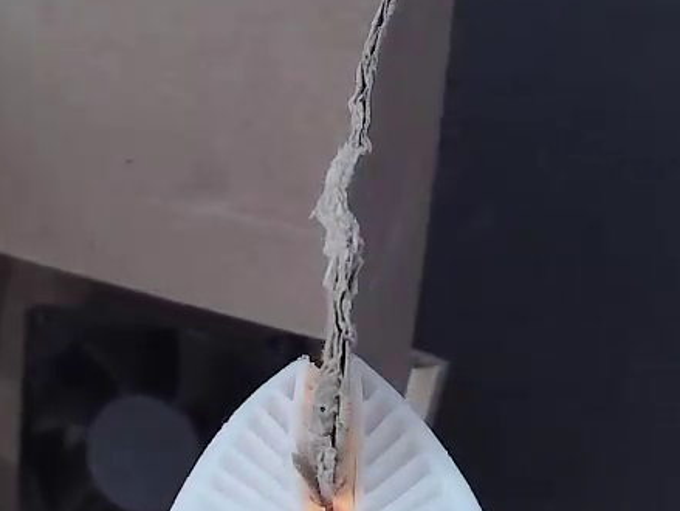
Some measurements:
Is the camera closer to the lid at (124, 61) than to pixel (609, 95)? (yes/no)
yes
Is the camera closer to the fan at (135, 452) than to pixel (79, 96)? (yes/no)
no
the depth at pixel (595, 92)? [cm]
28.6
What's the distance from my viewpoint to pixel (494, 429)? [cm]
27.8
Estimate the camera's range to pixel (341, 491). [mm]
120
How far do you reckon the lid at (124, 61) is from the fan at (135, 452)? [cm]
13.6
